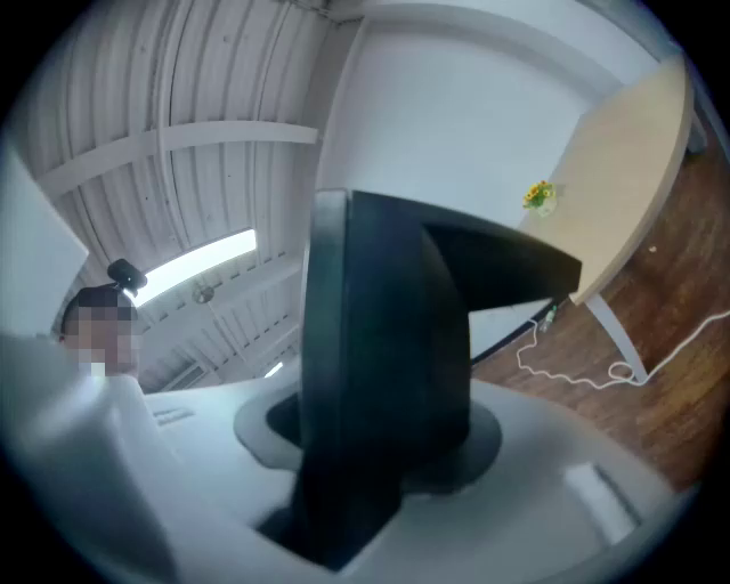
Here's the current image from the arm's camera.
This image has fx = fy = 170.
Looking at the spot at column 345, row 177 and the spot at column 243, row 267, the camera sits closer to the spot at column 345, row 177.
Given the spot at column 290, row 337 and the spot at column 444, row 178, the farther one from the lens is the spot at column 290, row 337.
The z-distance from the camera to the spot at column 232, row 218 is 1.30 metres.
